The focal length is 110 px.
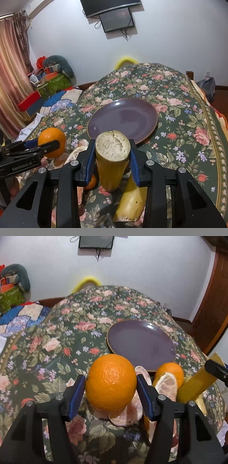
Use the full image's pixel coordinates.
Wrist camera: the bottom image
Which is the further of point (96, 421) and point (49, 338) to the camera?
point (49, 338)

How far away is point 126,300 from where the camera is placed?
0.526 meters

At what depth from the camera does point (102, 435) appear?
11.6 cm

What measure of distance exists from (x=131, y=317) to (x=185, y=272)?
5.768 feet

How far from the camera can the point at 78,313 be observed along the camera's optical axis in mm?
339

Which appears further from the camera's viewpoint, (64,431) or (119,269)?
(119,269)

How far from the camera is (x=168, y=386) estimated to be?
13.9 cm

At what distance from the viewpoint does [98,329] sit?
300 millimetres

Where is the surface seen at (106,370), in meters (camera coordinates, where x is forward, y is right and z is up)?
(0.100, -0.007, -0.019)

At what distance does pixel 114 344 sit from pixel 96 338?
2.00 inches

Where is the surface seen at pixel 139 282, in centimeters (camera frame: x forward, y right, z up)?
(129.2, 37.0, 96.4)

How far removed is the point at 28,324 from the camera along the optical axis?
0.555 m

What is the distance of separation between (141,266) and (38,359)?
157.3 cm

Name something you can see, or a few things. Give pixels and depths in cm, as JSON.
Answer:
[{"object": "floral cloth", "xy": [40, 350], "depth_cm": 20.6}]

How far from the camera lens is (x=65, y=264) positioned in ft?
3.044

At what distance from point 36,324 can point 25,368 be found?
18.2 centimetres

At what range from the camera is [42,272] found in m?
0.891

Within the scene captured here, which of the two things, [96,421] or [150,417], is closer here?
[150,417]
